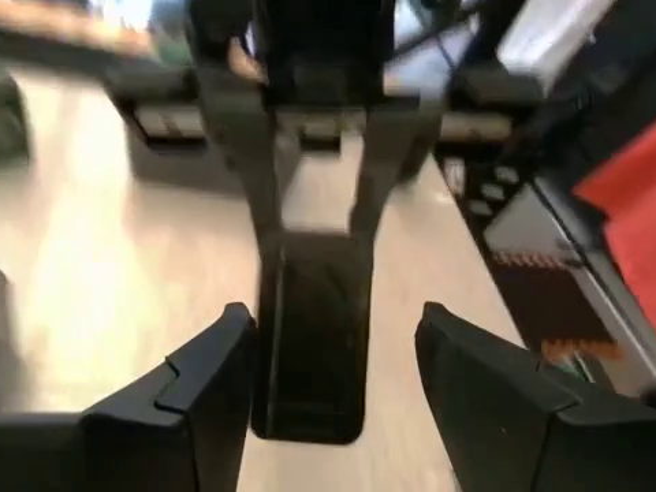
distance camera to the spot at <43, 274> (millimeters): 357
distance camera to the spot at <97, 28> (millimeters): 607
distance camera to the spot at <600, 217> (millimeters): 1900
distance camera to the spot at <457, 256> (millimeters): 566
